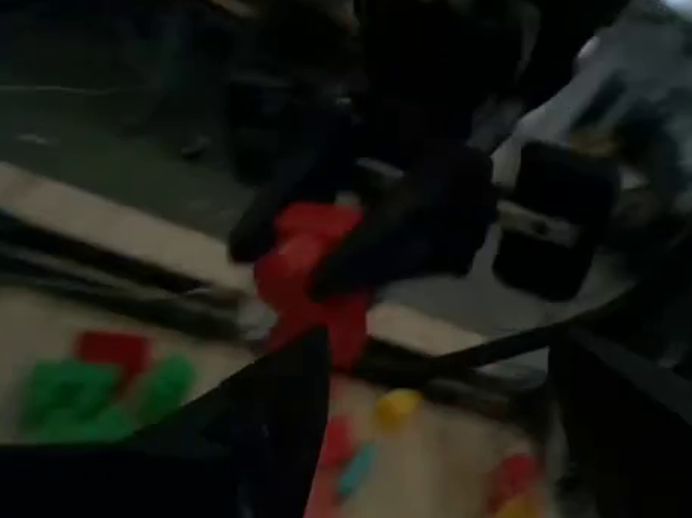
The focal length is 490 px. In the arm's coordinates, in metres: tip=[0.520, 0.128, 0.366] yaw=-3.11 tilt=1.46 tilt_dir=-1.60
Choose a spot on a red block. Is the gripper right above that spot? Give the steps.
Red block: at (112, 349)
Spot straight below the gripper: below the picture
Error right in the picture ≈ -0.142 m
Error up in the picture ≈ 0.255 m
Picture right, in the arm's axes = (cos(yaw), sin(yaw)) = (cos(-3.11), sin(-3.11)) = (-1.000, -0.032)
Picture up, in the arm's axes = (-sin(yaw), cos(yaw)) = (0.032, -1.000)
Move = error right × picture right + error up × picture up = -0.142 × (-1.000, -0.032) + 0.255 × (0.032, -1.000) = (0.150, -0.250) m
Target = tip + move = (0.520, 0.128) + (0.150, -0.250) = (0.670, -0.122) m
Distance to move = √(0.150² + (-0.250)²) = 0.292 m
Lined up (within 0.02 m)? 0.292 ≥ 0.02, so no
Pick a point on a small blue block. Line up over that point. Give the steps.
Small blue block: at (358, 470)
Spot straight below the gripper: below the picture
Error right in the picture ≈ 0.112 m
Error up in the picture ≈ 0.255 m
Picture right, in the arm's axes = (cos(yaw), sin(yaw)) = (cos(-3.11), sin(-3.11)) = (-1.000, -0.032)
Picture up, in the arm's axes = (-sin(yaw), cos(yaw)) = (0.032, -1.000)
Move = error right × picture right + error up × picture up = 0.112 × (-1.000, -0.032) + 0.255 × (0.032, -1.000) = (-0.104, -0.259) m
Target = tip + move = (0.520, 0.128) + (-0.104, -0.259) = (0.416, -0.131) m
Distance to move = √((-0.104)² + (-0.259)²) = 0.279 m
Lined up already (within 0.02 m)? 0.279 ≥ 0.02, so no
